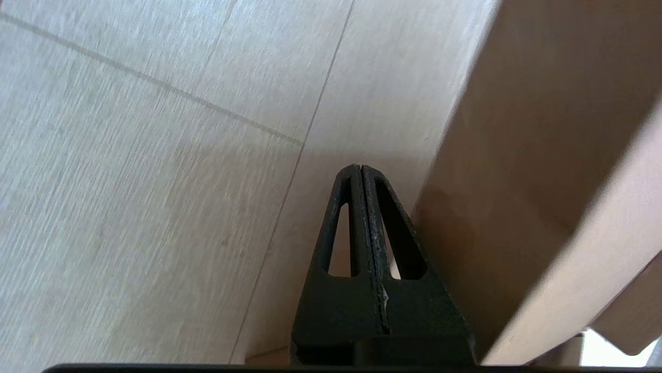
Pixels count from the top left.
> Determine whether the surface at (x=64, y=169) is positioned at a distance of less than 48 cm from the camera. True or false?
True.
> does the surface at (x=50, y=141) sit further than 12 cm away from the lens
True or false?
True.
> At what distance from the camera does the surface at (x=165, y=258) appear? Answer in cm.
28 cm.
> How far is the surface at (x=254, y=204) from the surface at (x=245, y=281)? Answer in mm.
74 mm.
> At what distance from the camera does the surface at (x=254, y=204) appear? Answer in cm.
31 cm.
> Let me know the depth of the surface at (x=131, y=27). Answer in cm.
24 cm.
